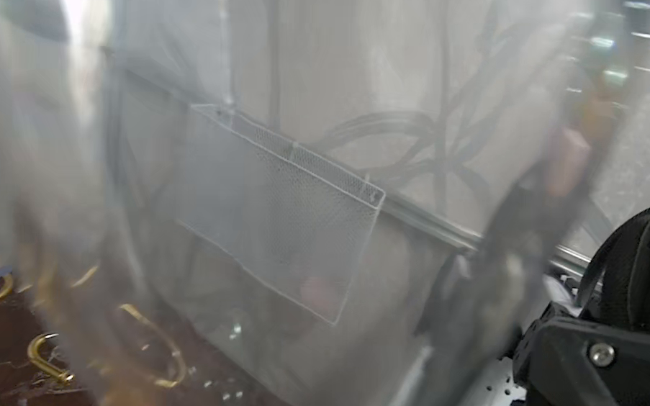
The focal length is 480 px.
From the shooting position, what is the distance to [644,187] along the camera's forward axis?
64.9 centimetres

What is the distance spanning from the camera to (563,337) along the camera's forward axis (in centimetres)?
17.0

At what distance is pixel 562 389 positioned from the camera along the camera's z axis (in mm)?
154

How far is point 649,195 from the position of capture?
2.126ft

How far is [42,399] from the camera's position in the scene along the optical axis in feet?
1.888

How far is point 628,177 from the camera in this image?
652mm

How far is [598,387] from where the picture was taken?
0.146 m
